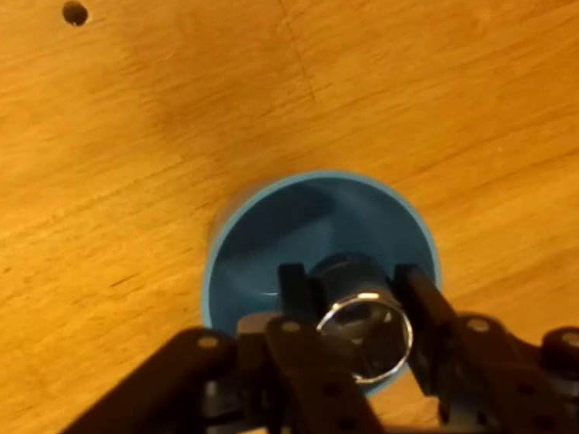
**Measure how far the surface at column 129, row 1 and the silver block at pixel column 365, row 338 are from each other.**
17.1 centimeters

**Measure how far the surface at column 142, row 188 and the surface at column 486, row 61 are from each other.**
16.9 centimeters

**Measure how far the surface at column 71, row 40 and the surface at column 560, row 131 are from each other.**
23.0 centimeters

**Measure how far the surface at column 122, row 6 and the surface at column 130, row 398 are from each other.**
18.7 centimeters

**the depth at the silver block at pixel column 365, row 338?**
15.4 centimeters

